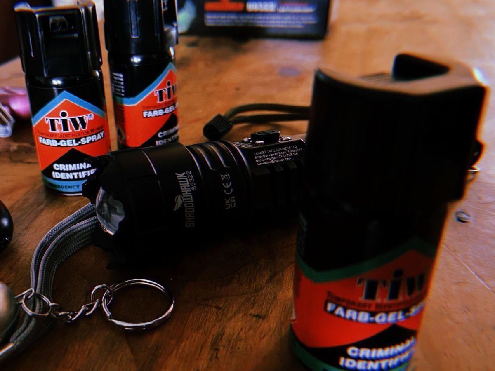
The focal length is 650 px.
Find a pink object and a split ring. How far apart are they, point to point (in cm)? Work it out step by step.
Pink object: pixel (3, 95), depth ~ 36.3 cm
Split ring: pixel (138, 324), depth ~ 20.1 cm
Difference in the image plane ~ 12.6 cm
Depth difference = 36.3 - 20.1 = 16.2 cm
Total distance = sqrt(difference in the image plane**2 + depth difference**2) = sqrt(12.6**2 + 16.2**2) = 20.5 cm
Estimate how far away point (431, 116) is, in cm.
14.7
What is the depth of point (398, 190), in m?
0.154
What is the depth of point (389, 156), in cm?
15.2
